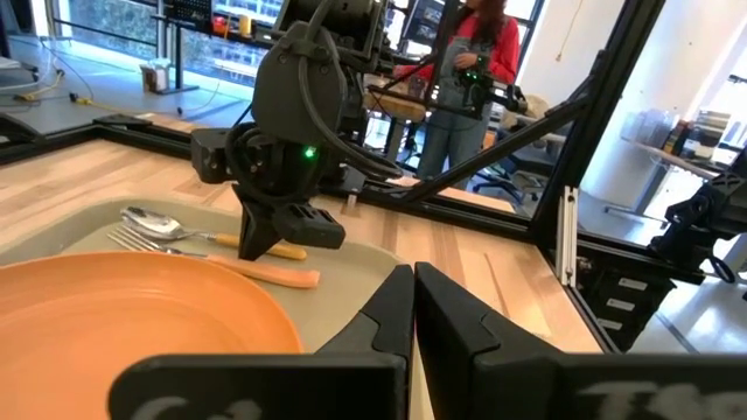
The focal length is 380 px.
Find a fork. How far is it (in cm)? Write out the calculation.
Location: (301, 279)
Opposite edges: (109, 234), (318, 282)
Apparent span = sqrt((318 - 109)**2 + (282 - 234)**2) = 214 px
Real span ~ 21.8 cm
Distance = focal length * real span / apparent span = 380 * 21.8 / 214 = 38.7 cm
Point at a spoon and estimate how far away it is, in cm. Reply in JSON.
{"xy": [159, 226], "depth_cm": 40.1}
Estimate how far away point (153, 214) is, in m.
0.421
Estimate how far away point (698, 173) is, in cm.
273.6
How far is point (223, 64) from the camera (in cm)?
393.0
